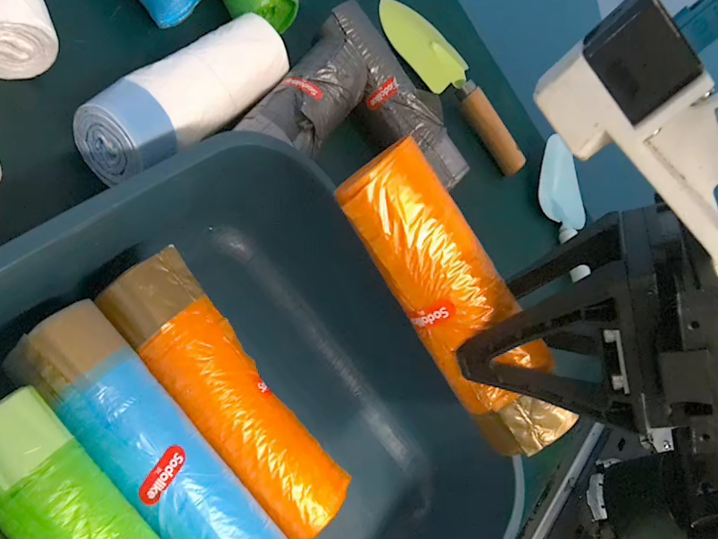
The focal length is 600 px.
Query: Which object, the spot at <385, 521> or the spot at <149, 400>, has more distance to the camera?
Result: The spot at <385, 521>.
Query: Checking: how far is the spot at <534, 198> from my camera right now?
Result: Approx. 59 cm.
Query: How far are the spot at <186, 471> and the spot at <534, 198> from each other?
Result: Approx. 44 cm.
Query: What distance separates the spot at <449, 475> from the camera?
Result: Approx. 36 cm.
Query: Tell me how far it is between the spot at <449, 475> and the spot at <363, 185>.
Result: Approx. 19 cm.
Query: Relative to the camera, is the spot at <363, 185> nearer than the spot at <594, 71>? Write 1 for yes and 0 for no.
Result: 0
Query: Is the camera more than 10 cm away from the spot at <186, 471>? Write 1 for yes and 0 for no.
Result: 1
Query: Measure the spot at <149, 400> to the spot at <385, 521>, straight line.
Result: Approx. 17 cm.
